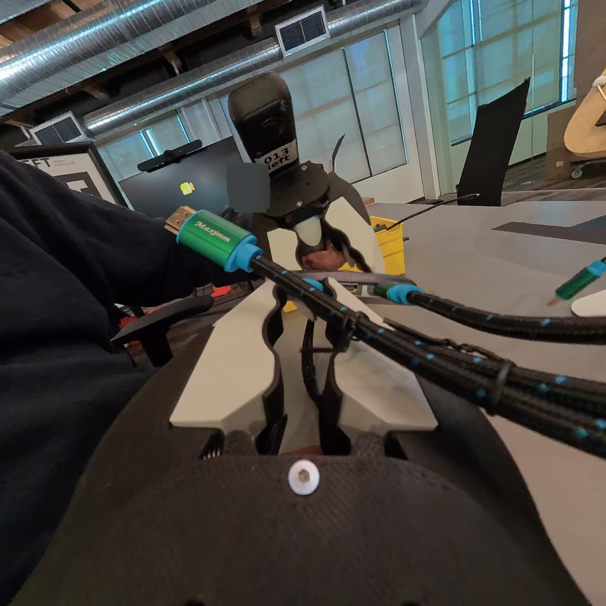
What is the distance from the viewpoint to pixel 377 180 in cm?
494.8

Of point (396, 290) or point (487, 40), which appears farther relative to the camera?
point (487, 40)

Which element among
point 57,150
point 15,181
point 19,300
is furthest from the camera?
point 57,150

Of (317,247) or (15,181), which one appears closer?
(317,247)

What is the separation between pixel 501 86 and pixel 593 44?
2511 mm

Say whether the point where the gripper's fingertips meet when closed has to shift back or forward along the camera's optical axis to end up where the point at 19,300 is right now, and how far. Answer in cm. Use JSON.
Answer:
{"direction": "forward", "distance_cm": 8.5}

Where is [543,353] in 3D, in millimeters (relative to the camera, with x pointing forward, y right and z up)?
(245, 232, -48)

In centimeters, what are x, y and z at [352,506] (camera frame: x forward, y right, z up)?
(4.6, 0.9, -3.7)

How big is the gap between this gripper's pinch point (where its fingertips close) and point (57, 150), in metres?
0.873

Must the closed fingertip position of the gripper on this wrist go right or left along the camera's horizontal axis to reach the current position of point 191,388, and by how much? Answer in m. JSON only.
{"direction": "left", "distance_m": 0.032}

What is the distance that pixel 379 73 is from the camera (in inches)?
171.13

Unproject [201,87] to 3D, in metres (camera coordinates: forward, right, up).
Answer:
(3.740, -1.497, 3.169)

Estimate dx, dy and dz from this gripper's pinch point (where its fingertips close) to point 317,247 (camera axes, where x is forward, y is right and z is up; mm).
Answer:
(100, 14, 40)

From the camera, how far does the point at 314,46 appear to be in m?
3.623

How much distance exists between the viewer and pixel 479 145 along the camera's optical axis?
116.7cm

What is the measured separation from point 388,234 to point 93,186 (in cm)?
79.7

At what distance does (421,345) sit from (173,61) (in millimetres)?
5150

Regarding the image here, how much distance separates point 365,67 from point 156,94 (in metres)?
3.389

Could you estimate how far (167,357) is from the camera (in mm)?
614

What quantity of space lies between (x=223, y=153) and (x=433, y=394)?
4035mm

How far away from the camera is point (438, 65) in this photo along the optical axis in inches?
160.09

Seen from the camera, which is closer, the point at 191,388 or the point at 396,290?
the point at 191,388

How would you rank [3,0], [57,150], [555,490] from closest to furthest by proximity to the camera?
[555,490], [57,150], [3,0]

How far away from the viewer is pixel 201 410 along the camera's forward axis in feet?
0.216

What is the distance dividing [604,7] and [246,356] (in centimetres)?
434.8

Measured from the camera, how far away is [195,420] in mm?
64

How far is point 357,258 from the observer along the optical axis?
216 millimetres
